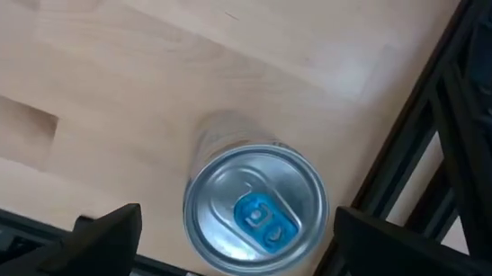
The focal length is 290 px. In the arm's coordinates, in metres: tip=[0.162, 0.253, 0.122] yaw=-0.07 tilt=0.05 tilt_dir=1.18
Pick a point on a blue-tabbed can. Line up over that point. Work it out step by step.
Blue-tabbed can: pixel (255, 211)
Where the gripper would land: (239, 212)
Gap right in the image ≈ 0.005 m
Gap up in the image ≈ 0.003 m
Image right, in the arm's axes = (cos(yaw), sin(yaw)) = (cos(-0.07), sin(-0.07)) = (0.998, -0.070)
Image up, in the arm's axes = (-sin(yaw), cos(yaw)) = (0.070, 0.998)
Move = gap right × image right + gap up × image up = 0.005 × (0.998, -0.070) + 0.003 × (0.070, 0.998) = (0.005, 0.003) m
Goal = tip + move = (0.162, 0.253) + (0.005, 0.003) = (0.167, 0.256) m
Distance to move = √(0.005² + 0.003²) = 0.006 m
Lined up already (within 0.02 m)? 0.006 < 0.02, so yes
